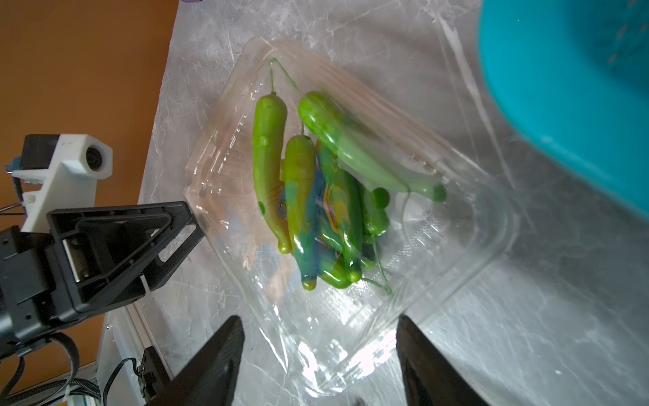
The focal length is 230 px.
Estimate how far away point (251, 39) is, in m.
0.254
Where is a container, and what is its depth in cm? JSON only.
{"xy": [328, 329], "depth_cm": 18.9}
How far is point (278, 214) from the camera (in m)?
0.161
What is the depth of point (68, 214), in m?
0.155
